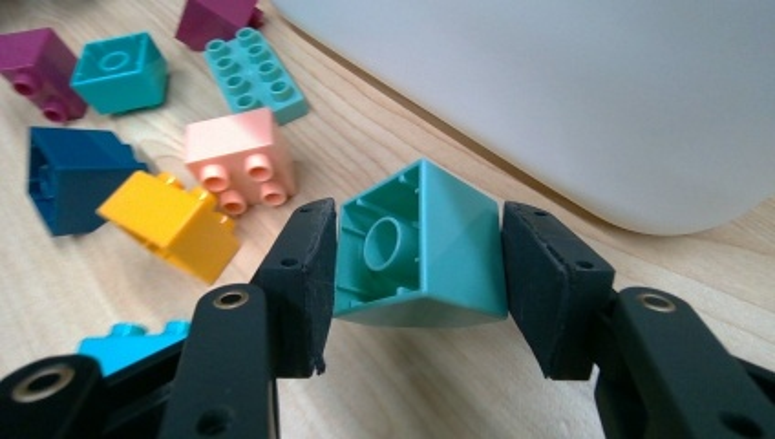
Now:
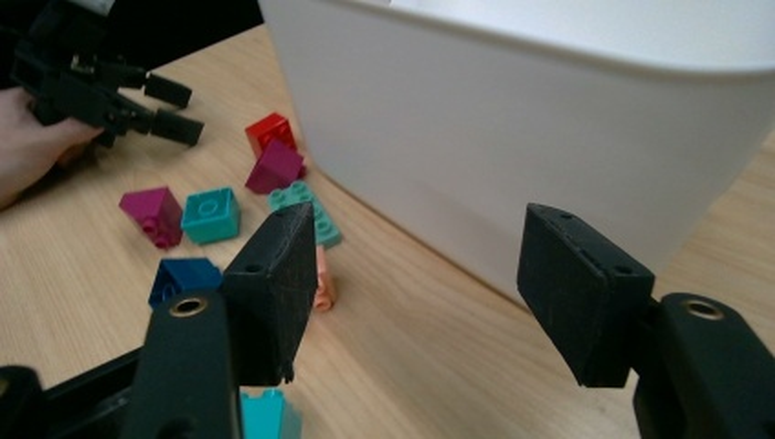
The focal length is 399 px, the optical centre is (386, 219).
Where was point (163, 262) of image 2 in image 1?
[33, 131]
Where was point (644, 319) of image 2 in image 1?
on the gripper
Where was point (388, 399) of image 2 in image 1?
[364, 333]
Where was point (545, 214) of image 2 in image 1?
on the gripper
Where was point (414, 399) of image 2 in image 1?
[402, 334]
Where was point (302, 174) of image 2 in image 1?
[256, 22]
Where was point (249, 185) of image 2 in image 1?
[181, 36]
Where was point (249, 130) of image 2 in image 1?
out of view
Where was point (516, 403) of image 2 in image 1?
hidden
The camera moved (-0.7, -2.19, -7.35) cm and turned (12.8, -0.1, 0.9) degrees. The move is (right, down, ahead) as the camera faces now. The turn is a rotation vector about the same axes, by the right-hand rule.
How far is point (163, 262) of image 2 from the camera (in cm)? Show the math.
In image 1: (33, 131)
Lens distortion: small
Corrected for the turn = (33, 131) rotated by (-12.8, 0.1, -0.9) degrees = (41, 227)
Disparity in x = 41 - 163 = -122 px
Pixels from centre = 41 - 386 = -345 px
Depth = (focal length * move right - pixels from centre * move ahead) / disparity = (399 * (-0.7) - (-345) * (-7.35)) / (-122) = (-279.3 - 2535.75) / (-122) = -2815.05 / (-122) = 23.1 cm
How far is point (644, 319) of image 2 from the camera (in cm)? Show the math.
In image 1: it moves with the camera, so can't triangulate
Depth ~ 7.1 cm
